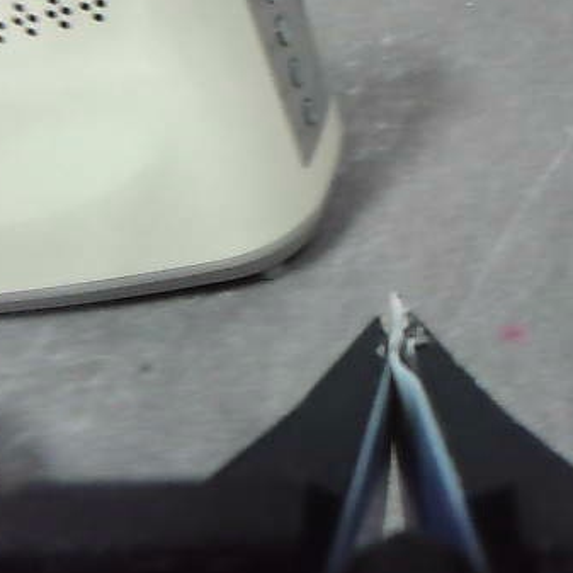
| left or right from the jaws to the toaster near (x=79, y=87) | left |
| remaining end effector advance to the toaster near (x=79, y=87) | 18cm |
